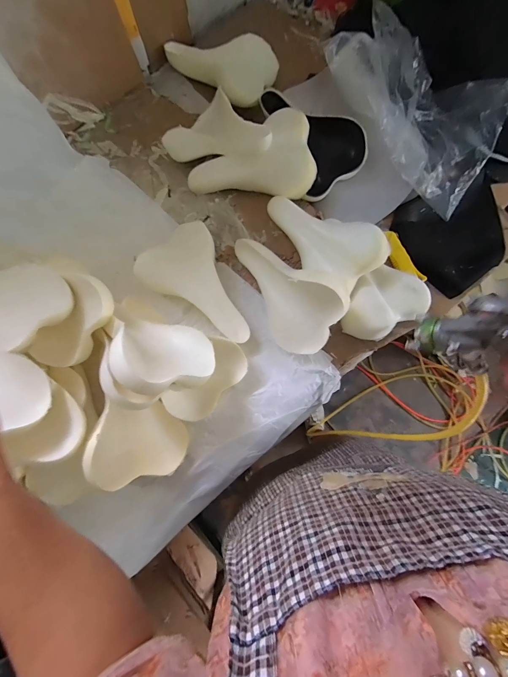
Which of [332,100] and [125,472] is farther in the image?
[332,100]

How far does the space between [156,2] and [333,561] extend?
0.957 metres

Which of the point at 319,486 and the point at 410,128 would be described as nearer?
the point at 319,486

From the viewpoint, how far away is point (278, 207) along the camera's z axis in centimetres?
58.0

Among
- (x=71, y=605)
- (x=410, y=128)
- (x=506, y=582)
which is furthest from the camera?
(x=410, y=128)

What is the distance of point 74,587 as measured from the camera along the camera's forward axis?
25.8 cm

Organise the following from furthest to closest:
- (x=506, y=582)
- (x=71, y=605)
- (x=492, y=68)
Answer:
(x=492, y=68) > (x=71, y=605) > (x=506, y=582)

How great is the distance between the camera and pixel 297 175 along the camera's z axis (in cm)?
58.6

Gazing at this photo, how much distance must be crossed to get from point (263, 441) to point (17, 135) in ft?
2.589

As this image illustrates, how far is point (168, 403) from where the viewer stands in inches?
20.21

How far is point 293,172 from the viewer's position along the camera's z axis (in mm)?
585

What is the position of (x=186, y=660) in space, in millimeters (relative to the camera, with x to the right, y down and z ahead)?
(-49, 234, 217)

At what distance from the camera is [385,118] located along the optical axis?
22.01 inches

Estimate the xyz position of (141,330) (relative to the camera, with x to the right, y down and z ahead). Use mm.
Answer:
(-194, -13, 513)

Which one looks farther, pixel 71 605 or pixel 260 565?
pixel 71 605

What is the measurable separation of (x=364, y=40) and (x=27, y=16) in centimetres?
61.2

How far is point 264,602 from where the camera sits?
199 millimetres

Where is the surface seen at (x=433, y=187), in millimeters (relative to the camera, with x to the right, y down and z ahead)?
(355, -300, 593)

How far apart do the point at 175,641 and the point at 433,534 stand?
21.1cm

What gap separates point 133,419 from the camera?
51.8 cm

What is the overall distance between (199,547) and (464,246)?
1.190m

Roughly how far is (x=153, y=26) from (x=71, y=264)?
53.8 cm

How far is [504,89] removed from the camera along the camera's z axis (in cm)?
56.8
